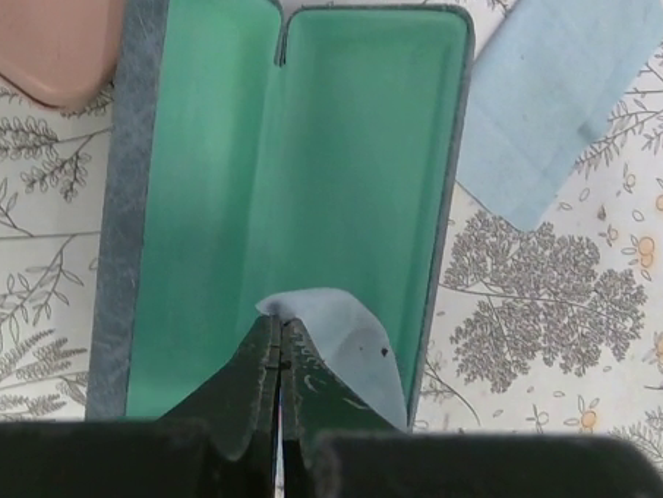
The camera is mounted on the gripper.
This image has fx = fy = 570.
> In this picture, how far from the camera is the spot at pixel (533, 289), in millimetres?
285 millimetres.
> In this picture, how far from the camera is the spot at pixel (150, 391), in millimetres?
169 millimetres.
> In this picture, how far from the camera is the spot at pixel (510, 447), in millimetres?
34 millimetres.
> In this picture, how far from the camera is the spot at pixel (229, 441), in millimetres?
72 millimetres.
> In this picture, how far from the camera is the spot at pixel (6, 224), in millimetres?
189 millimetres.
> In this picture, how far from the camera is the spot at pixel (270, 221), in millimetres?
216 millimetres.
